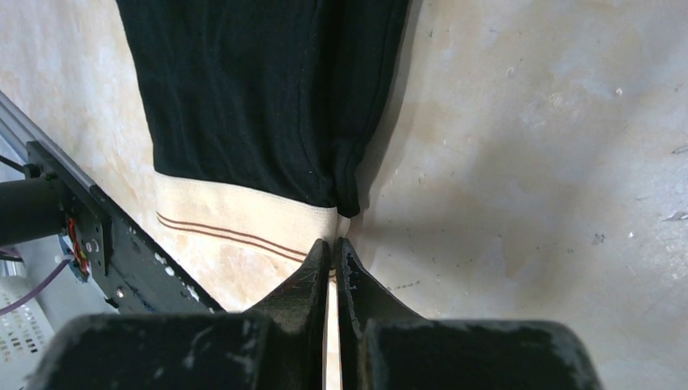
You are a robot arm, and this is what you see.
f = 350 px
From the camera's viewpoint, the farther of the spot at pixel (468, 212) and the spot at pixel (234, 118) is the spot at pixel (234, 118).
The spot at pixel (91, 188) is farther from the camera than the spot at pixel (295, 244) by seventeen centimetres.
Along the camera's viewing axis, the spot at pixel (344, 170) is fourteen centimetres out.
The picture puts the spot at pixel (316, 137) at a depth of fourteen centimetres.
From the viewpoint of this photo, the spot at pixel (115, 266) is thirty-four centimetres away.
